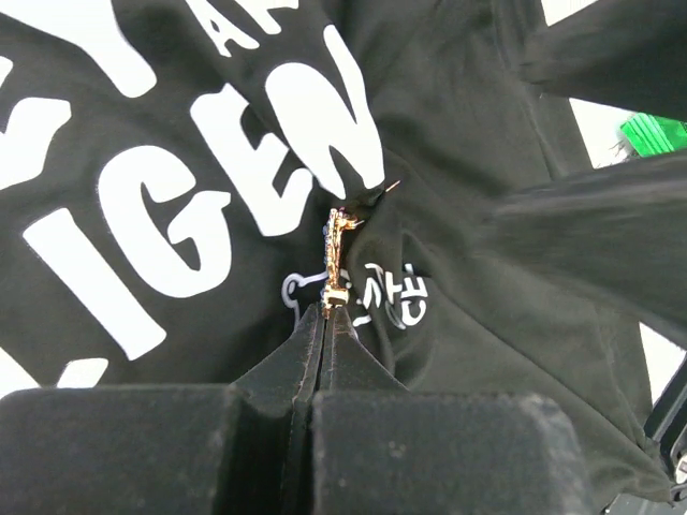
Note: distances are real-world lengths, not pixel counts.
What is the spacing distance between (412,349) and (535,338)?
8.6cm

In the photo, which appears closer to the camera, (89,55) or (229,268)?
(89,55)

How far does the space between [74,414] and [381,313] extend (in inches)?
4.89

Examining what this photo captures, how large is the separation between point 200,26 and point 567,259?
0.348ft

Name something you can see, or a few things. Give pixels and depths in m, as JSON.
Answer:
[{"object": "gold brooch", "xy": [337, 249], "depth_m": 0.135}]

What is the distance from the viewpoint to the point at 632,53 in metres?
0.09

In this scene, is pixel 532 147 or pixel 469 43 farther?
pixel 532 147

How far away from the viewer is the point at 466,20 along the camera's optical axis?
15.9 centimetres

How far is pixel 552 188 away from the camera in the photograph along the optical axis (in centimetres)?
6.7

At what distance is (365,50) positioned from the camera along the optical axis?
13.1cm

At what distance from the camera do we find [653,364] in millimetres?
304

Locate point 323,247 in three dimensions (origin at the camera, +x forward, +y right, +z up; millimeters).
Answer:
(142, -8, 5)

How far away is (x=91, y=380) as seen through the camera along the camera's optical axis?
11.8 centimetres

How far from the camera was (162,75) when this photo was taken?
0.11m

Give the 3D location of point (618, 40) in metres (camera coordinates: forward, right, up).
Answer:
(0.092, 0.061, 0.049)

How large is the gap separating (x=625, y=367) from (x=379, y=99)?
10.01 inches

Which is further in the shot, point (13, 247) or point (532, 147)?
point (532, 147)

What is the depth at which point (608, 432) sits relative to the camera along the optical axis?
0.27 meters
